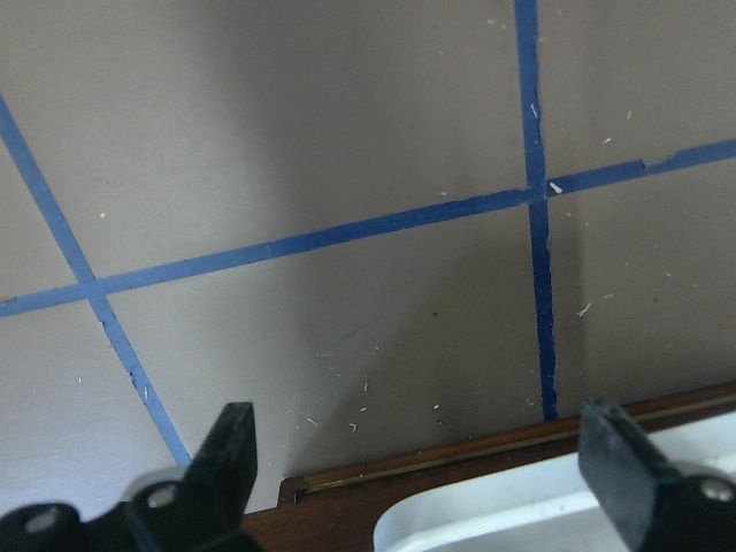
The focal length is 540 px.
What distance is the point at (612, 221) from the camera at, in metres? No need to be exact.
About 0.28 m
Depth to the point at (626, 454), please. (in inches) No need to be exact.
About 4 in
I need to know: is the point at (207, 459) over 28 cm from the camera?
No
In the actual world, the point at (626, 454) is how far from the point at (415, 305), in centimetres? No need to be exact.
About 19 cm
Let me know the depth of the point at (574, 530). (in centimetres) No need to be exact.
About 21 cm
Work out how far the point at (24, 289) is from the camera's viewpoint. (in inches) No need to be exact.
About 11 in
